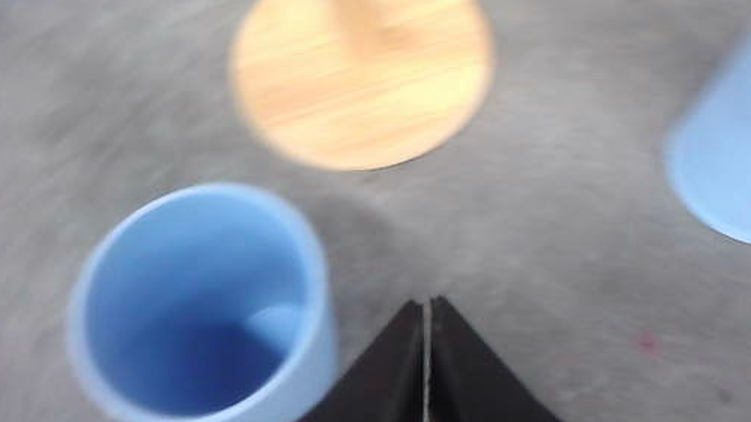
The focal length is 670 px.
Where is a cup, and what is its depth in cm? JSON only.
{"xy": [200, 327], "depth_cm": 29.7}
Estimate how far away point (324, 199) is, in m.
0.358
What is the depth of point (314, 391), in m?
0.285
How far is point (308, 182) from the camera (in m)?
0.363
